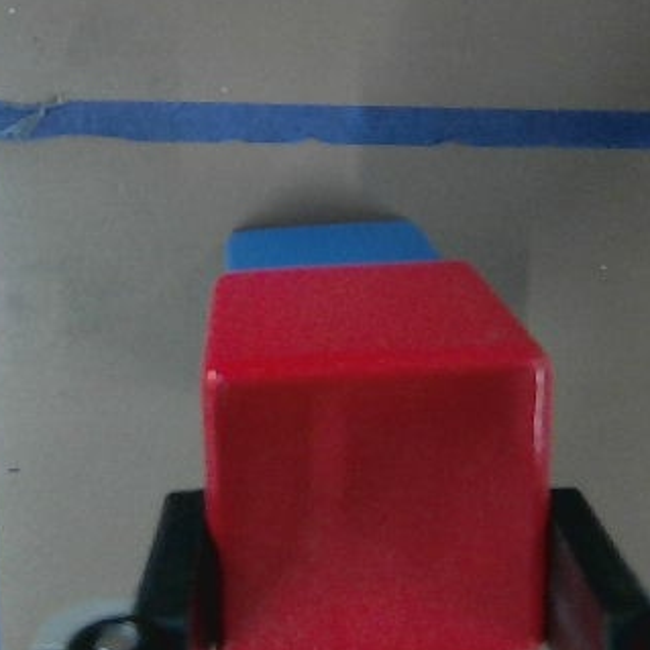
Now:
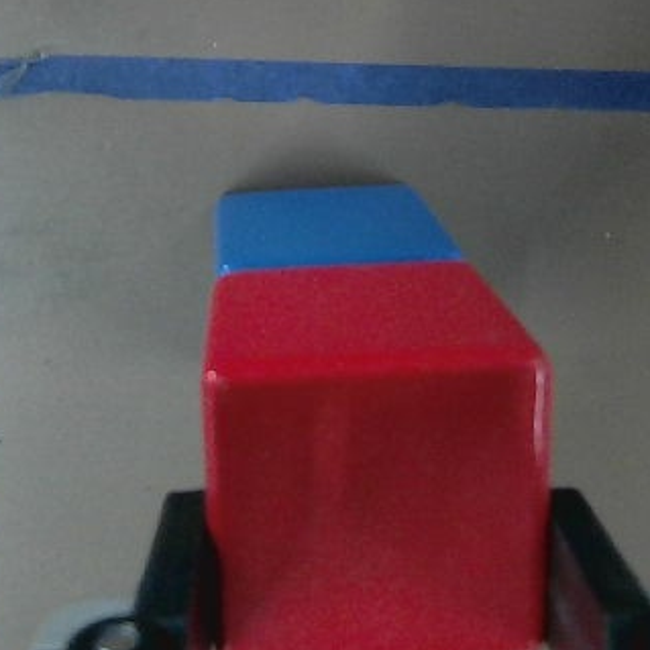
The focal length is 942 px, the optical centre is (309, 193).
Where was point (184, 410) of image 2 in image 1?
[195, 439]
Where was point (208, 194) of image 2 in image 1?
[219, 231]
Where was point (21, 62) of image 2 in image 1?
[39, 107]
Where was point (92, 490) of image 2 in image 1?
[106, 516]
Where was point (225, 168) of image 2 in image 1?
[234, 206]
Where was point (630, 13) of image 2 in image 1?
[623, 56]
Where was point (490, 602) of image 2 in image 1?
on the gripper
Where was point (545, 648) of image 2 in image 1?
on the gripper
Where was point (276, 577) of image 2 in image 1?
on the gripper
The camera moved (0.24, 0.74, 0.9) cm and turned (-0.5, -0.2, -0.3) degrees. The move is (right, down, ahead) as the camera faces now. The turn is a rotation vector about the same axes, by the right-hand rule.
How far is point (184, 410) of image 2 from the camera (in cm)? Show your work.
In image 1: (195, 439)
Lens distortion: small
Corrected for the turn = (195, 439) rotated by (0.5, 0.2, 0.3) degrees = (197, 430)
Shift in y = 430 - 410 = 20 px
Pixels from centre = 430 - 193 = 237 px
Depth = (focal length * move down - pixels from centre * move ahead) / shift = (942 * 0.74 - 237 * 0.9) / 20 = (697.08 - 213.3) / 20 = 483.78 / 20 = 24.2 cm
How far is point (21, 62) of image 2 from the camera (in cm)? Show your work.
In image 1: (39, 107)
Lens distortion: small
Corrected for the turn = (39, 107) rotated by (0.5, 0.2, 0.3) degrees = (43, 97)
Shift in y = 97 - 62 = 35 px
Pixels from centre = 97 - 193 = -96 px
Depth = (focal length * move down - pixels from centre * move ahead) / shift = (942 * 0.74 - (-96) * 0.9) / 35 = (697.08 - (-86.4)) / 35 = 783.48 / 35 = 22.4 cm
